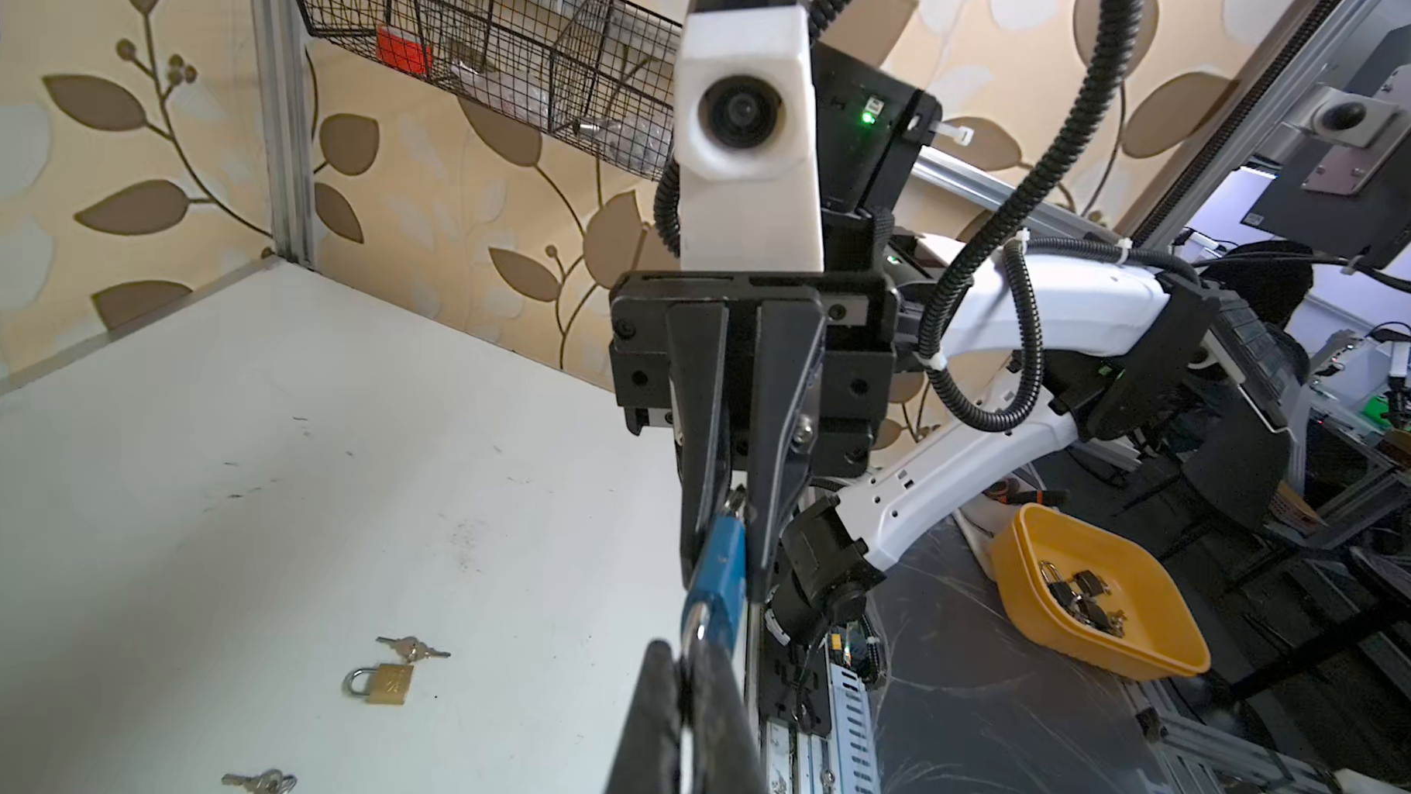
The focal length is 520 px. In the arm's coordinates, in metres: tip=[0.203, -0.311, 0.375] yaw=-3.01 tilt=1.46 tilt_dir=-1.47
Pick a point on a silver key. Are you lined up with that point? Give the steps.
Silver key: pixel (736, 500)
Where the gripper would land if lowered vertically: below the image
Gap right in the image ≈ 0.011 m
Gap up in the image ≈ 0.041 m
Image right, in the arm's axes = (cos(yaw), sin(yaw)) = (cos(-3.01), sin(-3.01)) = (-0.991, -0.131)
Image up, in the arm's axes = (-sin(yaw), cos(yaw)) = (0.131, -0.991)
Move = gap right × image right + gap up × image up = 0.011 × (-0.991, -0.131) + 0.041 × (0.131, -0.991) = (-0.006, -0.042) m
New position = tip + move = (0.203, -0.311) + (-0.006, -0.042) = (0.197, -0.353) m
Length of the move = √((-0.006)² + (-0.042)²) = 0.042 m
Lined up (within 0.02 m)? 0.042 ≥ 0.02, so no
